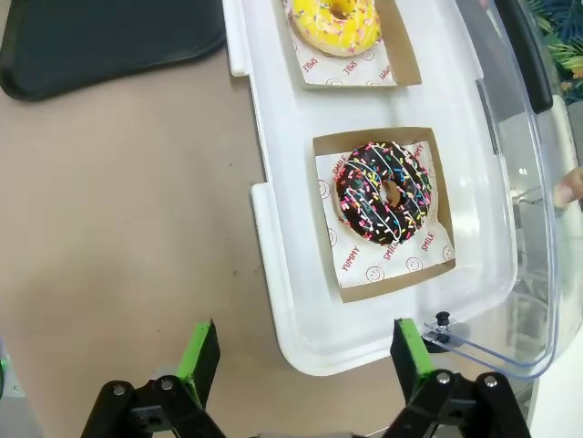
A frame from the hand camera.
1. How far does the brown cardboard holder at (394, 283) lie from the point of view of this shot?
It's roughly 0.294 m from the lens.
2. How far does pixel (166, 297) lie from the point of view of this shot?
It's roughly 0.268 m from the lens.
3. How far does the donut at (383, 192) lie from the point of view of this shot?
It's roughly 0.272 m from the lens.
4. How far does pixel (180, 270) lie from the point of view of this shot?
It's roughly 0.272 m from the lens.
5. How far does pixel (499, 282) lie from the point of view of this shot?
It's roughly 0.346 m from the lens.
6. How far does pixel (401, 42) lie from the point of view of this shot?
It's roughly 0.296 m from the lens.
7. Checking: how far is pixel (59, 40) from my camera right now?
I'd say 0.239 m.
